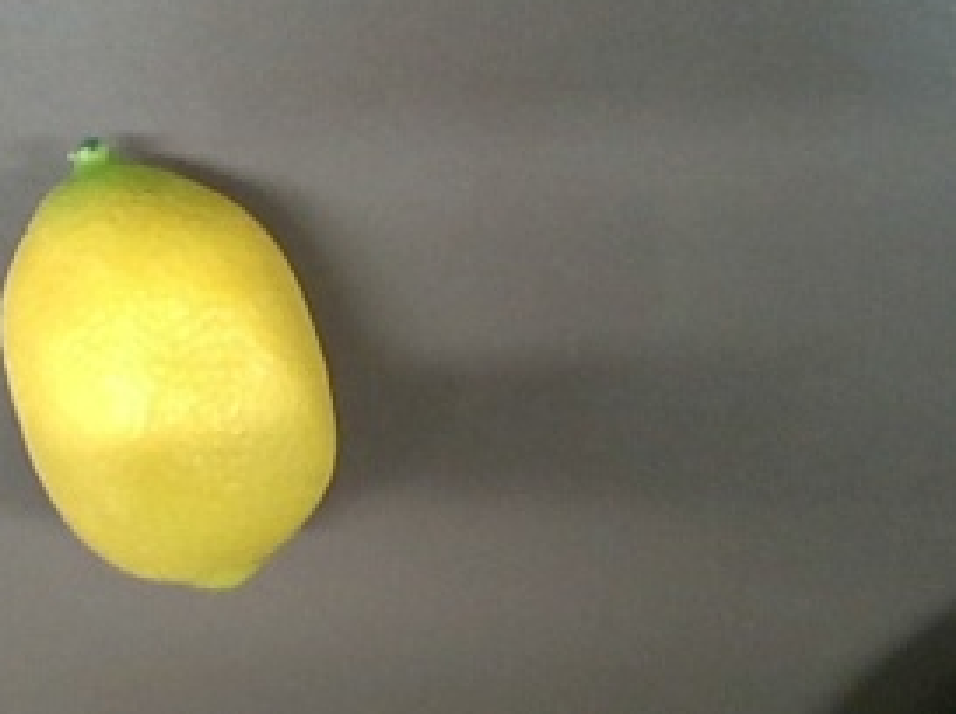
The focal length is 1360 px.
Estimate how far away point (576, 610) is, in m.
0.321
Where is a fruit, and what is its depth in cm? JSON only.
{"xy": [166, 365], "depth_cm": 25.0}
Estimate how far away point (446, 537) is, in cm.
31.7
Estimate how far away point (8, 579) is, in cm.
32.0
